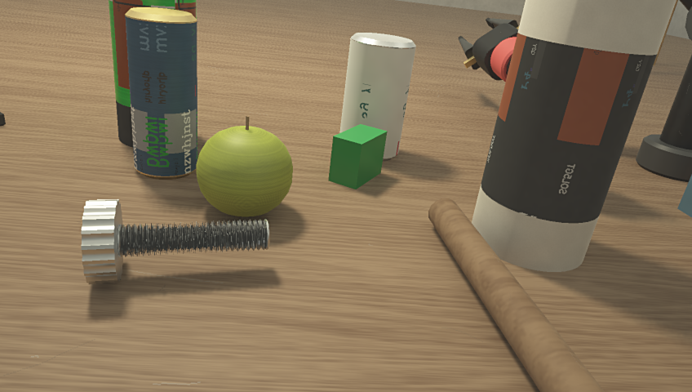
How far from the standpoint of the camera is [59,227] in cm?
34.7

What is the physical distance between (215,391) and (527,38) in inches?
11.04

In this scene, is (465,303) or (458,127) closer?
(465,303)

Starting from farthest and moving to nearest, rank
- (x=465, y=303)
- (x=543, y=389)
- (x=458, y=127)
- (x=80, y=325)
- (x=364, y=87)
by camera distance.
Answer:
(x=458, y=127) → (x=364, y=87) → (x=465, y=303) → (x=80, y=325) → (x=543, y=389)

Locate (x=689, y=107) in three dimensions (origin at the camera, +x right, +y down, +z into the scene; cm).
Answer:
(39.0, -10.0, 57.9)

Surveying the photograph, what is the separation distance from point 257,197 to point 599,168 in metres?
0.232

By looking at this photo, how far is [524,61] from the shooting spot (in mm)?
337

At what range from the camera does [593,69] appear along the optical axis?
0.310m

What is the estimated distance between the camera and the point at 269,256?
344 mm

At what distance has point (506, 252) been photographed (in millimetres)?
373

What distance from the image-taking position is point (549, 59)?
320 mm

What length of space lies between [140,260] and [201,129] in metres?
0.270

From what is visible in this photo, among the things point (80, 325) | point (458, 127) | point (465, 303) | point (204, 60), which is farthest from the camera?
point (204, 60)

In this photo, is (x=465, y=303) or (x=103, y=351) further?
(x=465, y=303)

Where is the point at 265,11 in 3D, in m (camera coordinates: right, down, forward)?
(-0.286, -0.657, 1.814)

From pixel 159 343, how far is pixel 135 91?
0.227 metres

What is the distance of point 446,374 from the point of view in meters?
0.262

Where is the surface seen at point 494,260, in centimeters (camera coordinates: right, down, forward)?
(9.4, 4.1, 32.3)

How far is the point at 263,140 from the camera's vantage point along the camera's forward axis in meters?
0.367

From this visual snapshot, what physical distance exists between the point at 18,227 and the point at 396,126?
0.340 metres

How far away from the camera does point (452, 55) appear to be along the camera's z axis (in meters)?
1.323

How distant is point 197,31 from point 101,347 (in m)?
1.085
